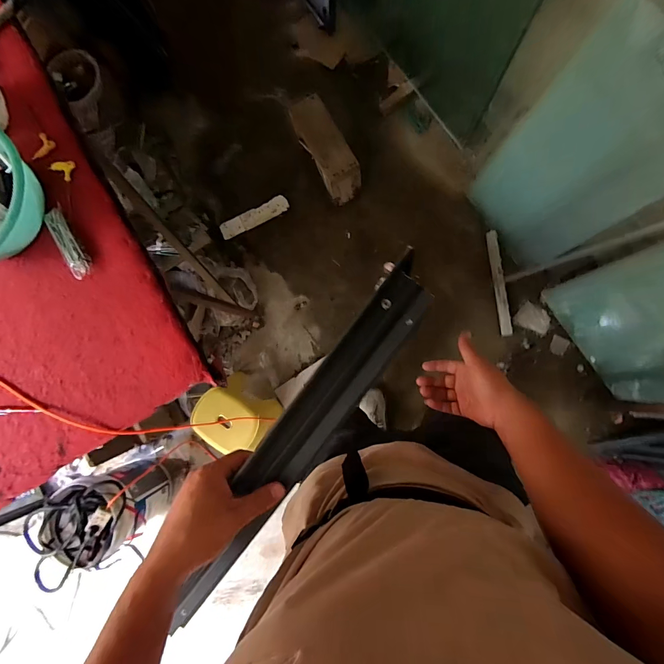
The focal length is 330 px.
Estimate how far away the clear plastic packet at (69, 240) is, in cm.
75.1
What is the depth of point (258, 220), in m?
1.58
